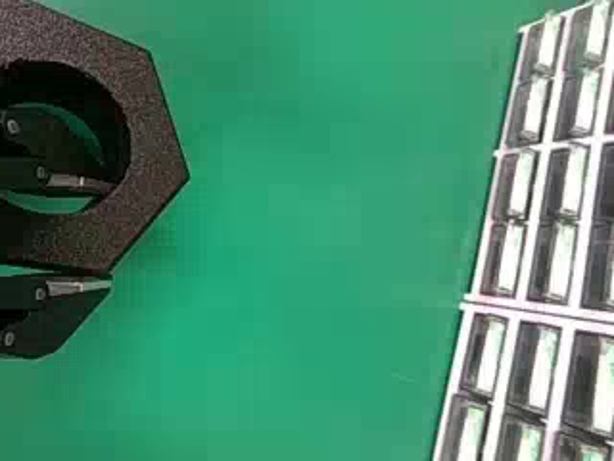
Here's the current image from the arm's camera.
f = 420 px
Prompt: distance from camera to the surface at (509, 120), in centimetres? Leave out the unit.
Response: 45.9

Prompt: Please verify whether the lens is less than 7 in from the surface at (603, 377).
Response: no

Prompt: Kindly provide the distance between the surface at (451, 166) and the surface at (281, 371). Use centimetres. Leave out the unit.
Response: 26.0

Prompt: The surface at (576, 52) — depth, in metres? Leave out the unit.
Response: 0.433

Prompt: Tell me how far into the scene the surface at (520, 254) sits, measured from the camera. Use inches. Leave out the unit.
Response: 15.7

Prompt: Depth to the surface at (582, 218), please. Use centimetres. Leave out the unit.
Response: 37.5

